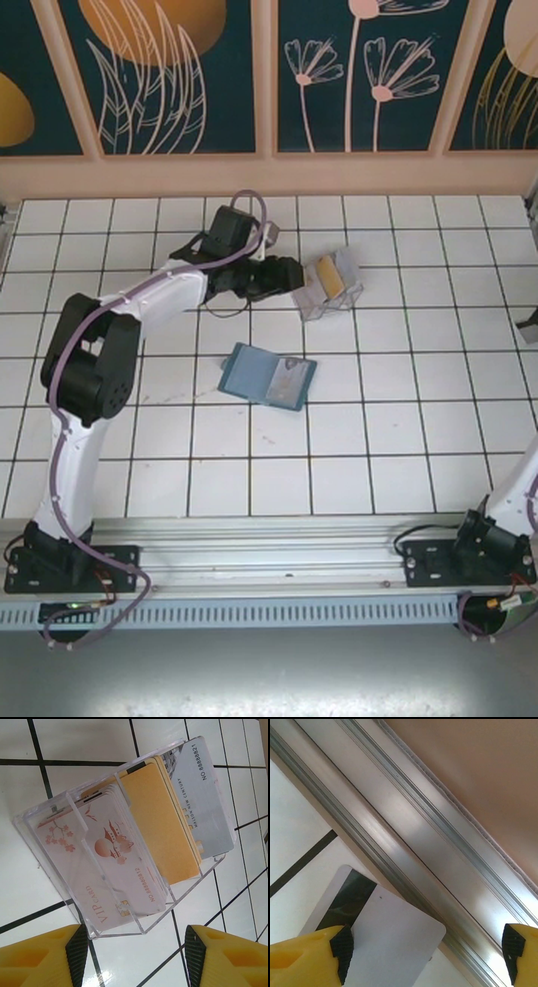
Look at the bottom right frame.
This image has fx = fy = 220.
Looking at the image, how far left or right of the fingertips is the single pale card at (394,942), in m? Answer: 0.014 m left, more or less.
